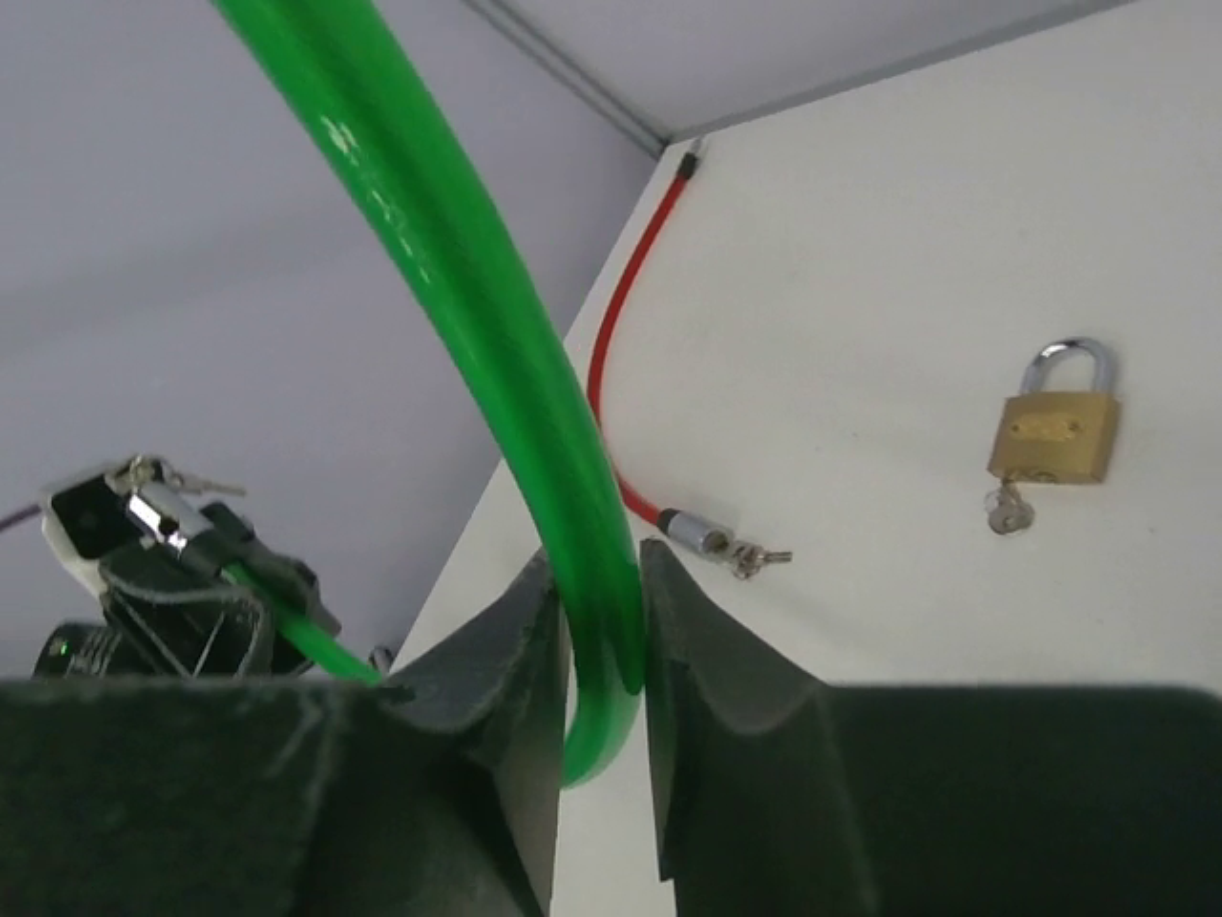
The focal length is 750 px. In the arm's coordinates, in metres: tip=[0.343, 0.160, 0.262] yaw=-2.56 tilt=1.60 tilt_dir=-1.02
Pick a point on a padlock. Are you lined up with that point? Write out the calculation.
Padlock: pixel (1054, 434)
Spot straight below the gripper: (1125, 805)
Error right in the image ≈ 0.040 m (measured in the arm's xy plane; from this camera angle, the point appears left of the landing spot)
Error up in the image ≈ 0.146 m
Image right, in the arm's axes = (cos(yaw), sin(yaw)) = (cos(-2.56), sin(-2.56)) = (-0.836, -0.549)
Image up, in the arm's axes = (-sin(yaw), cos(yaw)) = (0.549, -0.836)
Move = error right · image right + error up · image up = 0.040 · (-0.836, -0.549) + 0.146 · (0.549, -0.836) = (0.047, -0.144) m
Goal = tip + move = (0.343, 0.160) + (0.047, -0.144) = (0.390, 0.016) m
Distance to move = √(0.047² + (-0.144)²) = 0.151 m
Lined up (within 0.02 m)? 0.151 ≥ 0.02, so no
